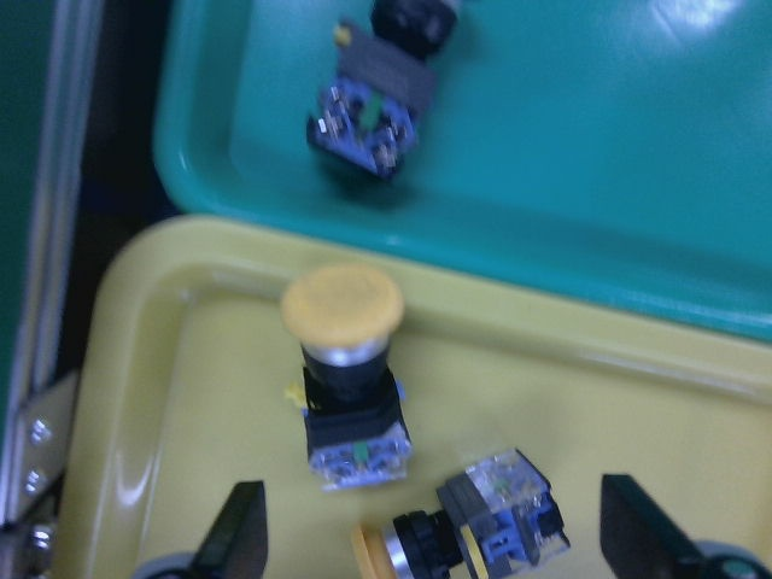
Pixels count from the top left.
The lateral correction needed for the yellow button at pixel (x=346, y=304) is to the left.
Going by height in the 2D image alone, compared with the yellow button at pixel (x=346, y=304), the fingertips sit lower.
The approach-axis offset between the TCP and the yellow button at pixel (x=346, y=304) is 0.7 inches.
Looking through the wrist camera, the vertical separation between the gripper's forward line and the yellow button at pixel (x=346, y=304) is 2.0 inches up.
